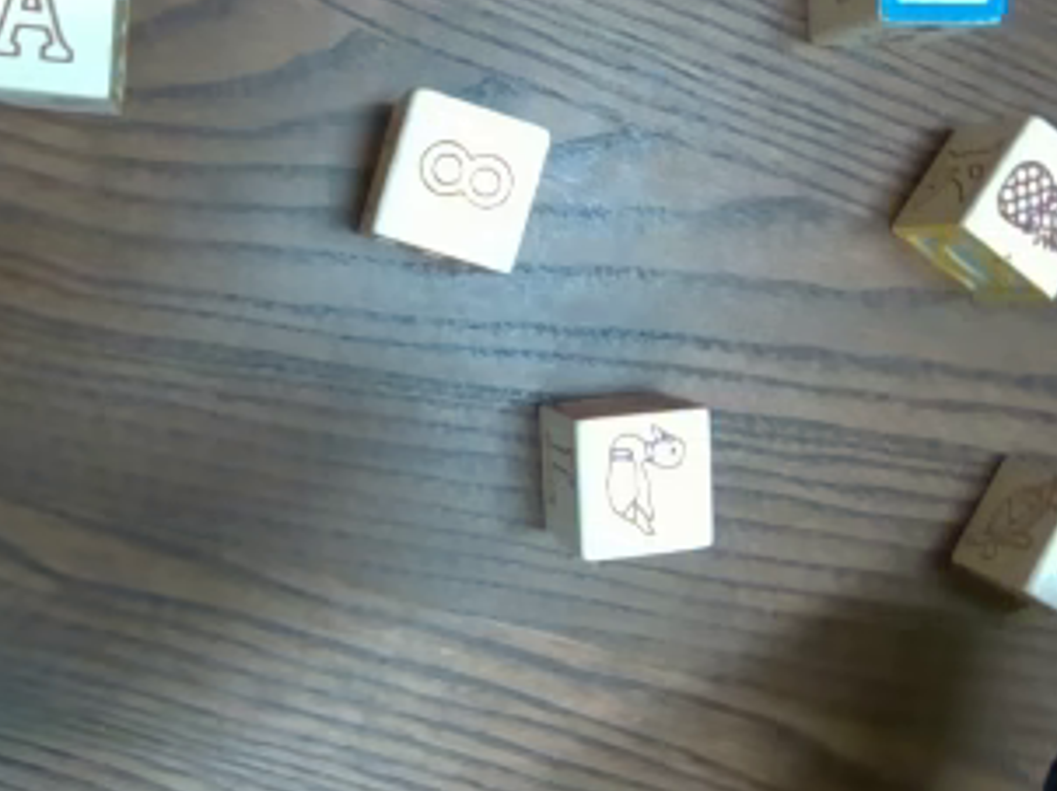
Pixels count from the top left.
If this picture were projected onto a translucent screen, which side would the pineapple cube @ <1009, 211> be on for someone watching from behind it: left or right? -> left
Turn the picture a quarter turn counterclockwise: would the pineapple cube @ <1009, 211> be above or below the swirl cube @ <460, 180>? -> above
If a card slides sideways across the lens and the owl cube @ <628, 481> is still visible after the swirl cube @ <460, 180> is hidden, which side did the card come from, left or right? -> left
